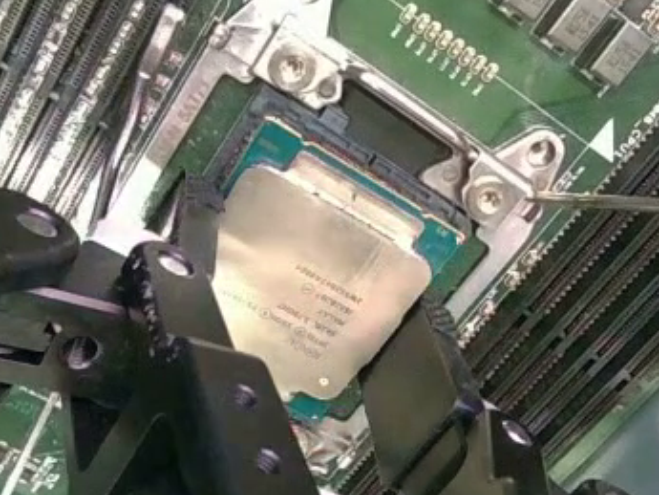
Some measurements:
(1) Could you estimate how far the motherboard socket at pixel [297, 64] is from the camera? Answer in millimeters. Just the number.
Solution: 143
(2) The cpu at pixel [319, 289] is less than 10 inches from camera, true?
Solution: Yep.
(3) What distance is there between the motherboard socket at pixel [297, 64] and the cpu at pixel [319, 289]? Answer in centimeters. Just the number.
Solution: 4.3
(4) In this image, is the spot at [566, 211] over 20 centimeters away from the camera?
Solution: Nope.
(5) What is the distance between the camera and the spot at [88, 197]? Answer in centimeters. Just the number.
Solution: 15.1
